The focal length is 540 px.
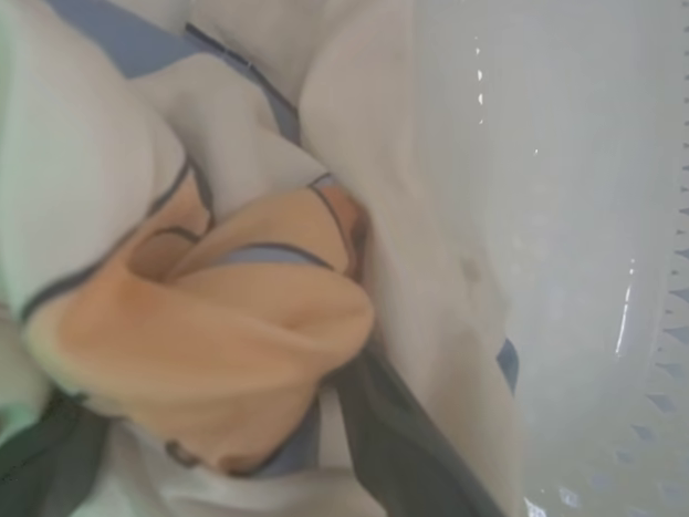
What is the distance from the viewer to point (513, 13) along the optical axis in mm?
184

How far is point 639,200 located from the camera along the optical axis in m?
0.178

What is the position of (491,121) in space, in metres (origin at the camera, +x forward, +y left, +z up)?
(0.193, -0.049, 0.047)

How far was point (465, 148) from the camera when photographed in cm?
19.4

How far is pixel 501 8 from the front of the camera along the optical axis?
0.185 metres

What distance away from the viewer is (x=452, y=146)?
0.633 ft

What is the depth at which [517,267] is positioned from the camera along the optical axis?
19.6 cm

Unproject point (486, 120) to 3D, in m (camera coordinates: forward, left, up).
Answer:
(0.193, -0.047, 0.047)

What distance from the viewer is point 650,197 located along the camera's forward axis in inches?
6.92

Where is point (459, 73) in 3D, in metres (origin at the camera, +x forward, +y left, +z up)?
(0.190, -0.038, 0.062)

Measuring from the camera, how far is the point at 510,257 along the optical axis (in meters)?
0.197

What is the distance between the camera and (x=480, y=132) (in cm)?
19.4
